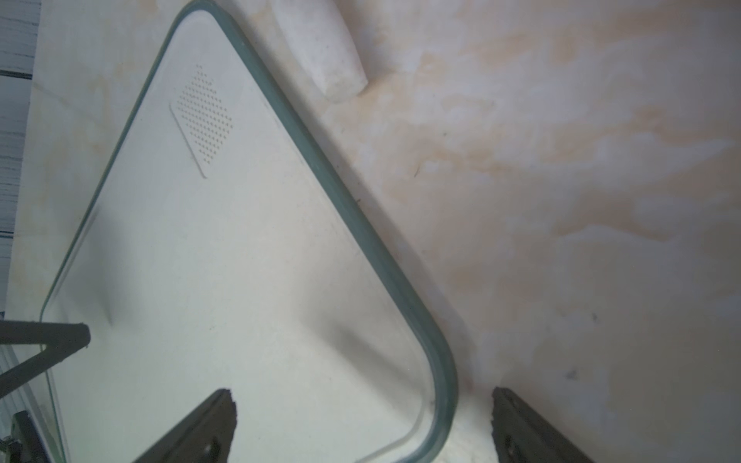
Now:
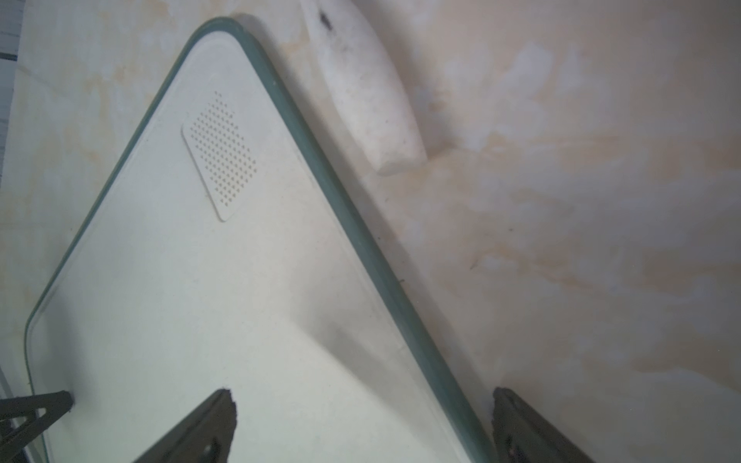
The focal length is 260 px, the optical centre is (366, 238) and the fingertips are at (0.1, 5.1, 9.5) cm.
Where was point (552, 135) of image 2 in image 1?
[471, 44]
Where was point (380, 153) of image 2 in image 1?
[324, 75]
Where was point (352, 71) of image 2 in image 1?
[298, 10]
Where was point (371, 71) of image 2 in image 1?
[314, 8]
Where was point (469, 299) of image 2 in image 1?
[415, 204]
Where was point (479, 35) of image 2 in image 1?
out of view
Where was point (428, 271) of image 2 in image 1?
[380, 187]
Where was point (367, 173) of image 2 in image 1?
[324, 112]
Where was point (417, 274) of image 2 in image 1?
[370, 192]
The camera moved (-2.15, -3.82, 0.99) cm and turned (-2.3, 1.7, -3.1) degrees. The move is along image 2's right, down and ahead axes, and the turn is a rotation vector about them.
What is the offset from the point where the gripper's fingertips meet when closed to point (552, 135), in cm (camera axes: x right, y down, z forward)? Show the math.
Match in image 1: (471, 44)
Lens distortion: small, but non-square pixels can throw off triangulation
Depth ≈ 8.8 cm
Right of the camera ≈ 6.3 cm
Down from the camera ≈ -3.3 cm
Offset = (right, down, depth) − fingertips = (6.3, -3.3, 8.8) − (0.1, 5.1, 9.5) = (6.2, -8.4, -0.7) cm
Would the fingertips close on that exact spot? no
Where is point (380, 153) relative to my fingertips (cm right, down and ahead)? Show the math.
Match in image 1: (324, 75)
Lens distortion: small
Without the rotation = (324, 75) rotated by (2.3, -1.7, 3.1) degrees = (324, 57)
Shift in y = 57 − 153 = -96 px
Pixels from centre = 57 − 238 = -181 px
Depth = (focal length × move down − pixels from centre × move ahead) ÷ shift = (260 × (-3.82) − (-181) × 0.99) ÷ (-96) = (-993.2 − (-179.19)) ÷ (-96) = -814.01 ÷ (-96) = 8.5 cm
Right of the camera ≈ 0.4 cm
Down from the camera ≈ -2.6 cm
Offset = (right, down, depth) − fingertips = (0.4, -2.6, 8.5) − (0.1, 5.1, 9.5) = (0.3, -7.7, -1.0) cm
Would the fingertips close on that exact spot? no
